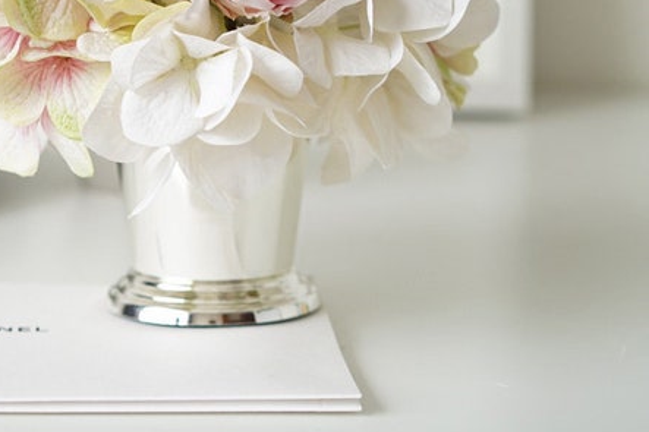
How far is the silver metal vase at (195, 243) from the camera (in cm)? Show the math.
Endpoints: (109, 295), (319, 295)
Real size: about 6.1 cm
Apparent size = 319 - 109 = 210 px
Focal length: about 2190 px
Distance from the camera = focal length * real size / apparent size = 2190 * 6.1 / 210 = 63.6 cm
